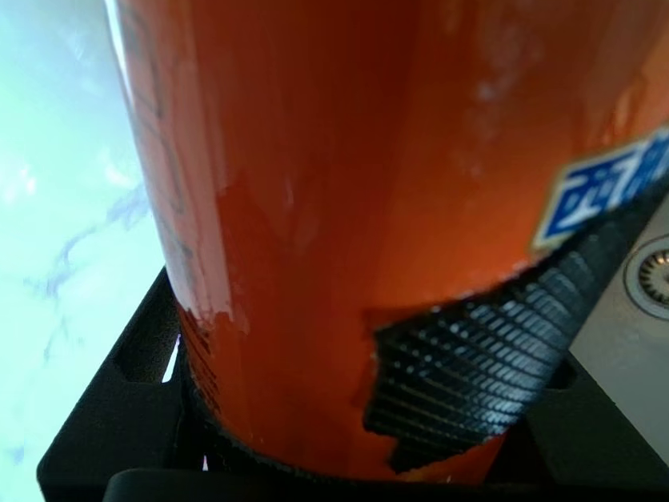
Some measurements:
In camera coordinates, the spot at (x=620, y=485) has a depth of 3 inches.
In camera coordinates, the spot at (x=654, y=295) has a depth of 27 inches.
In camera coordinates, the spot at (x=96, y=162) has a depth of 17 inches.
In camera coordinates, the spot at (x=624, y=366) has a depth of 26 inches.
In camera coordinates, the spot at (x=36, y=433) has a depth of 20 inches.
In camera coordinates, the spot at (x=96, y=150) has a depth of 17 inches.
